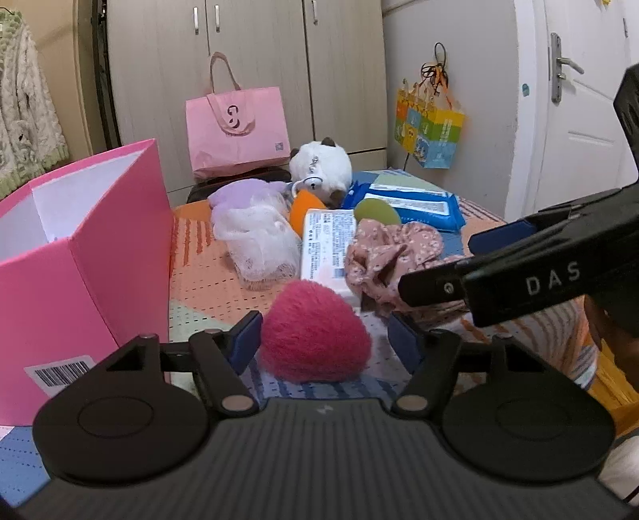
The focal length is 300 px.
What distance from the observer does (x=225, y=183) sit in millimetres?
887

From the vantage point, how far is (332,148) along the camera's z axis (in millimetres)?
352

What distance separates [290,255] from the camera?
229mm

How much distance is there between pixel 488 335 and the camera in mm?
166

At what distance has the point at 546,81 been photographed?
1.838 ft

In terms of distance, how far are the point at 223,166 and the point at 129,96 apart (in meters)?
0.432

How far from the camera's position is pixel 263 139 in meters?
0.872

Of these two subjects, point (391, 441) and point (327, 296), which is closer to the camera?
point (391, 441)

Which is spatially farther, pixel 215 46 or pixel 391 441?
pixel 215 46

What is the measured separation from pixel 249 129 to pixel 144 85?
40.9 cm

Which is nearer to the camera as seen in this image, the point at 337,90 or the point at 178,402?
the point at 178,402

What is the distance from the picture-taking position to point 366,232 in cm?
21.1

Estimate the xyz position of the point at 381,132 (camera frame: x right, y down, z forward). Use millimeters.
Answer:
(253, -489, 1196)

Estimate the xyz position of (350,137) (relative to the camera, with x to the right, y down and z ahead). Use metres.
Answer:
(0.114, -0.442, 1.150)

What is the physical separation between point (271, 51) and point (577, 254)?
1082 mm

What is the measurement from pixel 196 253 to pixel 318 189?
15.2 cm

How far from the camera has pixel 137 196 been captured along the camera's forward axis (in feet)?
0.584

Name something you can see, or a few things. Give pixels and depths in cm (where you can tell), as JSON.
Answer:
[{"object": "barcode label", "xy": [60, 374]}, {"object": "pink box", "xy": [100, 272], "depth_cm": 9.6}]
